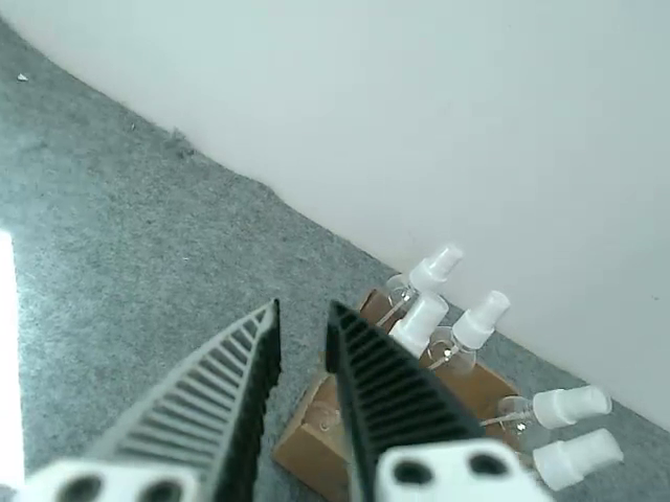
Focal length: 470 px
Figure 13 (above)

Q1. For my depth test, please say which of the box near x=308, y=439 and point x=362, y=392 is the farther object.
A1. The box near x=308, y=439.

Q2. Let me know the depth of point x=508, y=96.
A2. About 16.9 in.

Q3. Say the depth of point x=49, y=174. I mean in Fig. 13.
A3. About 15.9 in.

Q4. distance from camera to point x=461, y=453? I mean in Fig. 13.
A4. About 3.1 in.

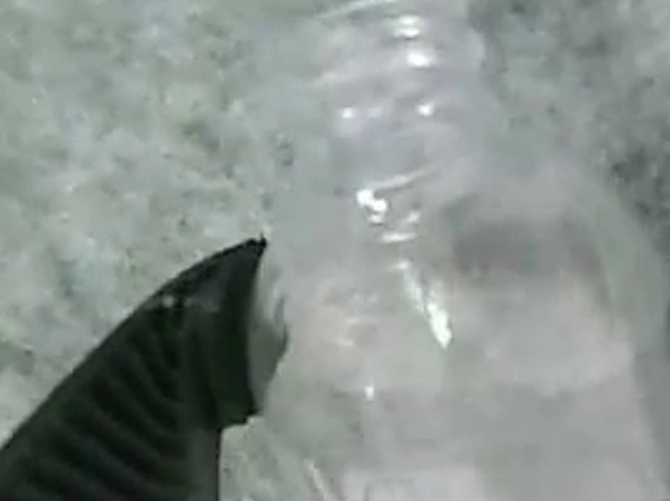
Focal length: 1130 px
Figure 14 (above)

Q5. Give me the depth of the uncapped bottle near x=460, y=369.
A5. About 4.9 in.

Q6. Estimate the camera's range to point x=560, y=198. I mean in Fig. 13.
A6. About 18.5 in.

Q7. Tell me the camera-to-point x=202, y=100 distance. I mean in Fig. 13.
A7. About 19.7 in.

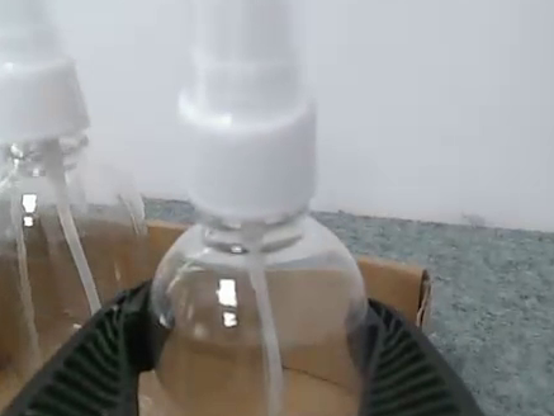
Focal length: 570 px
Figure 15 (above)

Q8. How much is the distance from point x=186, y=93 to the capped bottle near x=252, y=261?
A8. About 10.2 in.

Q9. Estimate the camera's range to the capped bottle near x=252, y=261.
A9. About 4.0 in.

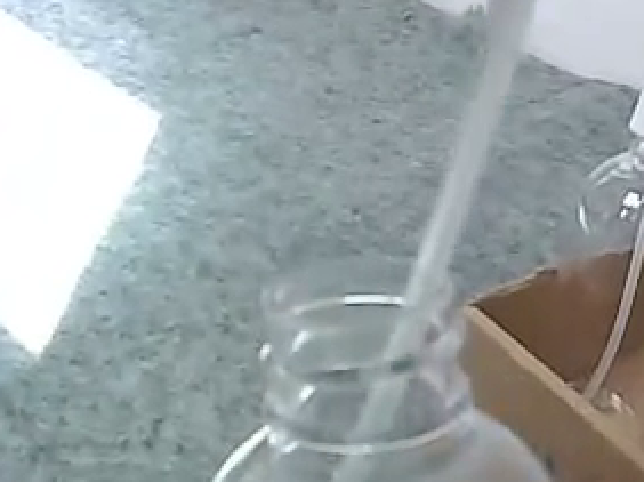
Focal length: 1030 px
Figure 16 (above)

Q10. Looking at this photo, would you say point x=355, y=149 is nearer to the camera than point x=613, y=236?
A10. No.

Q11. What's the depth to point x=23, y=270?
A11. About 16.1 in.

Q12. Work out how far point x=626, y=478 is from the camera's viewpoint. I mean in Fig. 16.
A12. About 10.4 in.

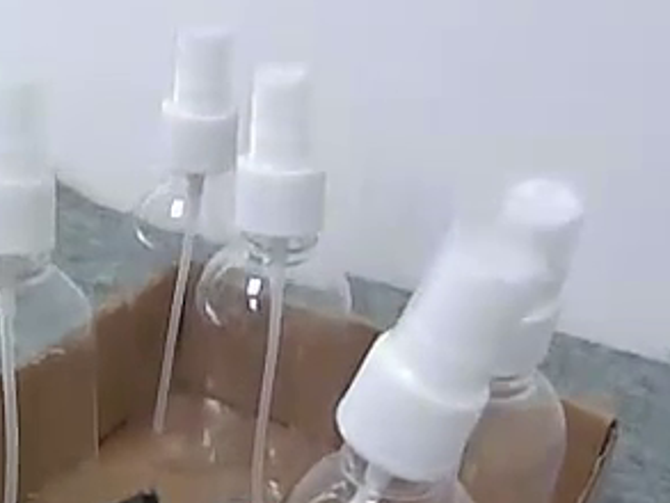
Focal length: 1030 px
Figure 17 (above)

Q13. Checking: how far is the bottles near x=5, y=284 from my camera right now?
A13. About 9.9 in.

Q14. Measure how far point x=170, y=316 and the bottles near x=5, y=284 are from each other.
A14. About 4.9 in.

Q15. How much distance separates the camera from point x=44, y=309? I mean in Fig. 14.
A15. About 6.0 in.

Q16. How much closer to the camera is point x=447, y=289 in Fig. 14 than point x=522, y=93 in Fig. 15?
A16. 6.8 in.

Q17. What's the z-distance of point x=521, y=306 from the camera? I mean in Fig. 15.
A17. About 10.5 in.

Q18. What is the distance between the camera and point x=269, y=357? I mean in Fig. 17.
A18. About 11.6 in.

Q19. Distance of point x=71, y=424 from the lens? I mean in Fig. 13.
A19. About 11.4 in.

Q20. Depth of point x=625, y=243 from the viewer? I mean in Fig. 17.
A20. About 17.8 in.

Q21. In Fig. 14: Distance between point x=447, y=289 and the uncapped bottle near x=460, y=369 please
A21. About 0.4 in.

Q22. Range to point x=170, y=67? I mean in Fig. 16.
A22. About 22.2 in.

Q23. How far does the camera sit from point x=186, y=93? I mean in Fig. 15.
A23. About 13.5 in.

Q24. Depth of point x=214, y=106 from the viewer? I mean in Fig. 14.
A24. About 5.2 in.

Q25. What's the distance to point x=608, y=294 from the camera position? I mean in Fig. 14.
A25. About 4.8 in.

